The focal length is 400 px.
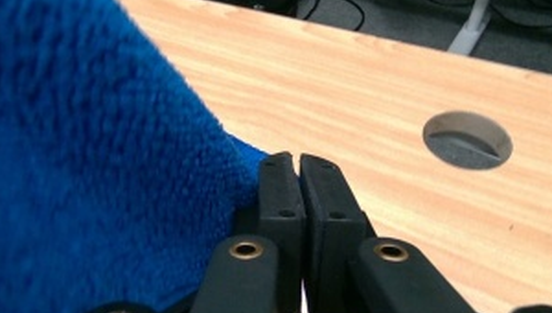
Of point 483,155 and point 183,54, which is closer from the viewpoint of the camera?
point 483,155

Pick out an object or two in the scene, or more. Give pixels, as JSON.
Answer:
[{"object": "blue towel", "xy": [11, 164]}]

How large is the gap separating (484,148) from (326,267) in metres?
0.198

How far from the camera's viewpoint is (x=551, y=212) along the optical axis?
205mm

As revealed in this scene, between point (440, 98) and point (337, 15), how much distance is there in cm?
139.6

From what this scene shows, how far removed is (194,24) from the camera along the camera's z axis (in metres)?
0.357

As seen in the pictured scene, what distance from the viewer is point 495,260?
19.0 centimetres

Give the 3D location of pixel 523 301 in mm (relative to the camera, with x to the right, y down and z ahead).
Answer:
(109, 64, 176)

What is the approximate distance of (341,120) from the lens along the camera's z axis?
26.1 cm

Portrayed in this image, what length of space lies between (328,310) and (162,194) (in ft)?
0.134

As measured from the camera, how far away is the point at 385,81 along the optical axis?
28.5cm

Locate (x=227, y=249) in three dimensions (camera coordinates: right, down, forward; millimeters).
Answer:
(-9, 17, 71)

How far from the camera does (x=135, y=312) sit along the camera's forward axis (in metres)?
0.059

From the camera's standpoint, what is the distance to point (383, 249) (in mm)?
73

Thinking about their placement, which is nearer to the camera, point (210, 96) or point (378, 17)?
point (210, 96)

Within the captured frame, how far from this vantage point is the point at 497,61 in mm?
1322

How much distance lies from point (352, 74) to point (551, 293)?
0.179 meters

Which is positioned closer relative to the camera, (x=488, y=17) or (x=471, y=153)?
(x=471, y=153)
